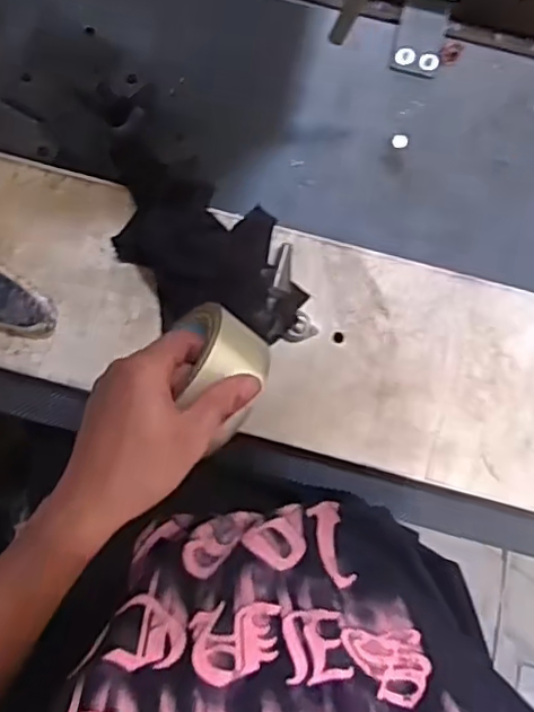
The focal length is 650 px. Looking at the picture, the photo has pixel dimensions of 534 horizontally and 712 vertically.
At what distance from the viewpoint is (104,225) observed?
643 mm

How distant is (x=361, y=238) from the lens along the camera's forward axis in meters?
0.706

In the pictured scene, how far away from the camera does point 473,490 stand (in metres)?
0.719

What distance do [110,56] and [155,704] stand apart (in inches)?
22.80

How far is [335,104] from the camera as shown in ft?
2.267

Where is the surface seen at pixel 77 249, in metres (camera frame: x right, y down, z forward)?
(-0.195, -0.111, 0.644)

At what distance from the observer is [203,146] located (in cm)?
66.2

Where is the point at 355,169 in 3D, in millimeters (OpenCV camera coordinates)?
(95, -207, 699)

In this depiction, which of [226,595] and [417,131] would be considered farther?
[417,131]

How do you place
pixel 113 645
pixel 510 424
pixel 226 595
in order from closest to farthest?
pixel 113 645
pixel 226 595
pixel 510 424

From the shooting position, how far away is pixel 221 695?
0.350 m

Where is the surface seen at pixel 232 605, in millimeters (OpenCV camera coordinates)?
(-23, 136, 411)

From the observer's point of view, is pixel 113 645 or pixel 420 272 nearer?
pixel 113 645

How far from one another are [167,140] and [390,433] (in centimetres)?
37.7

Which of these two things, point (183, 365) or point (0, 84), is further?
point (0, 84)

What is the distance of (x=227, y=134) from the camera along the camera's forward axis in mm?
671

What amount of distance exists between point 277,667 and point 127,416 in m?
0.147

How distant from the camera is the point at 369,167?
699 millimetres

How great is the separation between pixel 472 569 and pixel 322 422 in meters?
1.046

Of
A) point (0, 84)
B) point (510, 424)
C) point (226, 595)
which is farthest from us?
point (510, 424)

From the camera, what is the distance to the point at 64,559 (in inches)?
15.20

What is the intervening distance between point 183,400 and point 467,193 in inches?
17.37

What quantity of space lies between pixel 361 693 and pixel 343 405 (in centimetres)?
35.5
